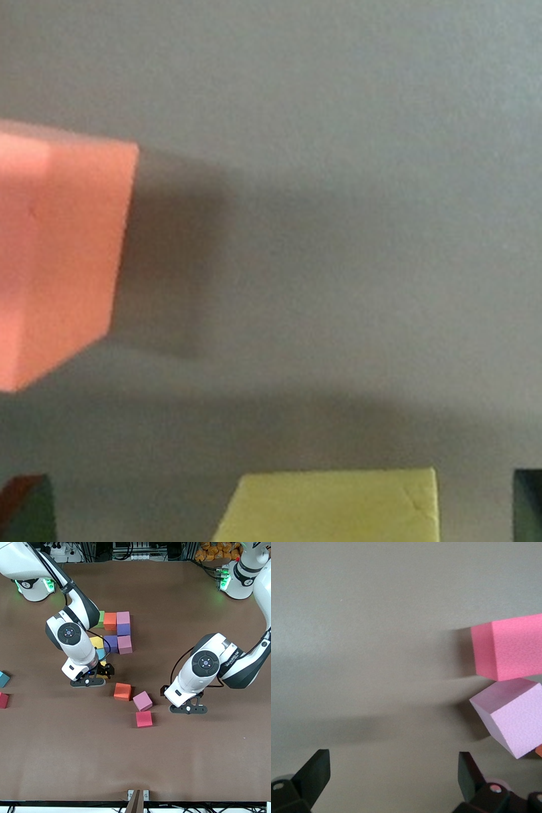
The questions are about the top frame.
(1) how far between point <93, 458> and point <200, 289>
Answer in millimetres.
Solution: Roughly 65 mm.
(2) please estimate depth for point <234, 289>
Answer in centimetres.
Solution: Roughly 24.0 cm.
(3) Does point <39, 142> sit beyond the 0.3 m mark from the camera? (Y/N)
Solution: N.
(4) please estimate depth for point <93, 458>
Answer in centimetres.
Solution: Roughly 25.6 cm.
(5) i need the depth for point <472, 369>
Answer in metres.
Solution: Roughly 0.231 m.
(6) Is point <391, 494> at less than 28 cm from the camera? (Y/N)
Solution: Y.
